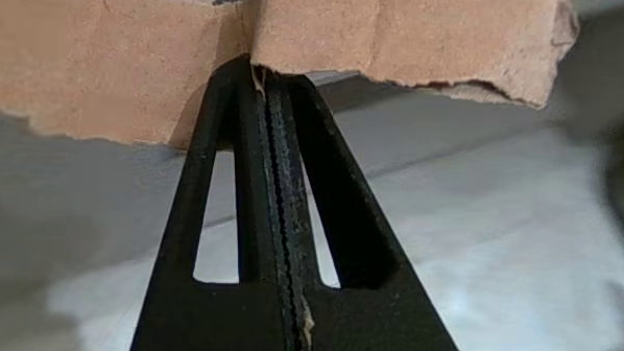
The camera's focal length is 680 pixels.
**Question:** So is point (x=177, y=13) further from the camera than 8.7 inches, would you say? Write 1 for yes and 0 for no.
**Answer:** 0

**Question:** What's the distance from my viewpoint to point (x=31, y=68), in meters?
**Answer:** Its depth is about 0.117 meters.

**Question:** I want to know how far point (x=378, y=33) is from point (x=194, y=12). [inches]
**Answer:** The distance is about 1.6 inches.

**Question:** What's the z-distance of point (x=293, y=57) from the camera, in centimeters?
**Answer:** About 9.9 centimeters.

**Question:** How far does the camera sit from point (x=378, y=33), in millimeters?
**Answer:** Close to 99 millimeters.

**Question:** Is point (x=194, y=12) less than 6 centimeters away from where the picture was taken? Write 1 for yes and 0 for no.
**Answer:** 0

